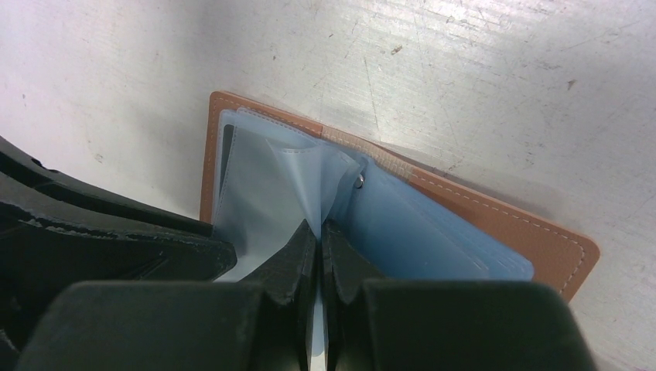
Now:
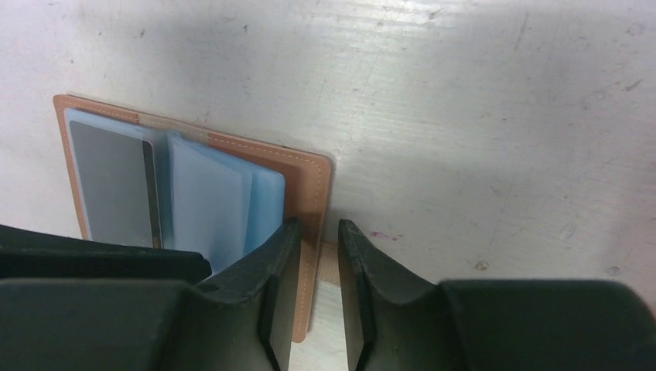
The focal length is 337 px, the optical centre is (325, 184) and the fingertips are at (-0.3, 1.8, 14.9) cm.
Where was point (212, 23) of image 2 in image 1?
[517, 64]
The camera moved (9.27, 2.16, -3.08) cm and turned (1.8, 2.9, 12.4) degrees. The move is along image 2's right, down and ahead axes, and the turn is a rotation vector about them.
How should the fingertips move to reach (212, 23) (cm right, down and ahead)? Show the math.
Match in image 1: (517, 64)
Lens distortion: small
With the camera's turn undone = (517, 64) rotated by (-1.8, -2.9, -12.4) degrees = (465, 43)
Disparity in x = 465 - 212 = 253 px
Pixels from centre = 465 - 325 = 140 px
Depth = (focal length * move right - pixels from centre * move ahead) / disparity = (337 * 9.27 - 140 * (-3.08)) / 253 = (3123.99 - (-431.2)) / 253 = 3555.19 / 253 = 14.1 cm
Right of the camera = (x - centre x) * depth / focal length = (212 - 325) * 14.1 / 337 = -4.7 cm
Down from the camera = (y - centre y) * depth / focal length = (23 - 184) * 14.1 / 337 = -6.7 cm
From the fingertips = (right, down, depth) - fingertips = (-4.7, -6.7, 14.1) - (-0.3, 1.8, 14.9) = (-4.4, -8.5, -0.8) cm
Between the fingers? no
